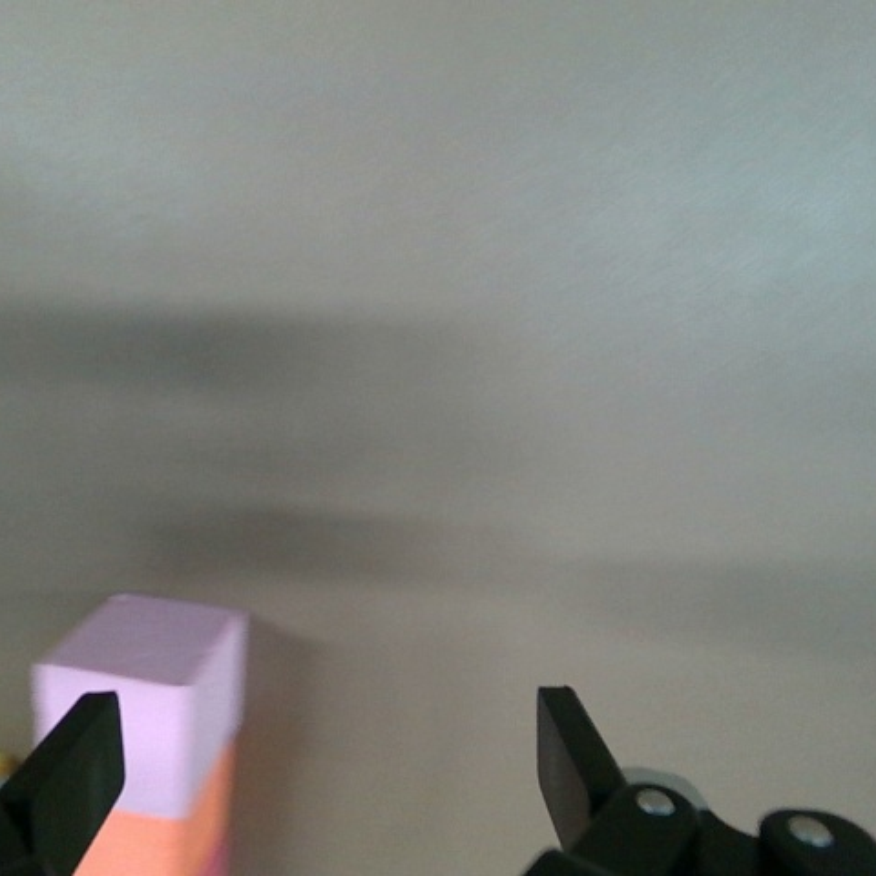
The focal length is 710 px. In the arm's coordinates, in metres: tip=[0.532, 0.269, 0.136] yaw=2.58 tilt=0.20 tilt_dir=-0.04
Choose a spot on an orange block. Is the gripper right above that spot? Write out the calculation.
Orange block: pixel (137, 844)
Where the gripper would land: (405, 513)
Offset right in the picture ≈ -0.101 m
Offset up in the picture ≈ -0.124 m
Picture right, in the arm's axes = (cos(yaw), sin(yaw)) = (cos(2.58), sin(2.58)) = (-0.846, 0.533)
Picture up, in the arm's axes = (-sin(yaw), cos(yaw)) = (-0.533, -0.846)
Move = offset right × picture right + offset up × picture up = -0.101 × (-0.846, 0.533) + (-0.124) × (-0.533, -0.846) = (0.152, 0.051) m
Target = tip + move = (0.532, 0.269) + (0.152, 0.051) = (0.684, 0.320) m
Length of the move = √(0.152² + 0.051²) = 0.160 m
Lined up (within 0.02 m)? 0.160 ≥ 0.02, so no
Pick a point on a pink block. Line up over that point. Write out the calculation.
Pink block: pixel (168, 656)
Where the gripper would land: (405, 513)
Offset right in the picture ≈ -0.092 m
Offset up in the picture ≈ -0.052 m
Picture right, in the arm's axes = (cos(yaw), sin(yaw)) = (cos(2.58), sin(2.58)) = (-0.846, 0.533)
Picture up, in the arm's axes = (-sin(yaw), cos(yaw)) = (-0.533, -0.846)
Move = offset right × picture right + offset up × picture up = -0.092 × (-0.846, 0.533) + (-0.052) × (-0.533, -0.846) = (0.106, -0.005) m
Target = tip + move = (0.532, 0.269) + (0.106, -0.005) = (0.638, 0.264) m
Length of the move = √(0.106² + (-0.005)²) = 0.106 m
Lined up to begin with (within 0.02 m)? 0.106 ≥ 0.02, so no
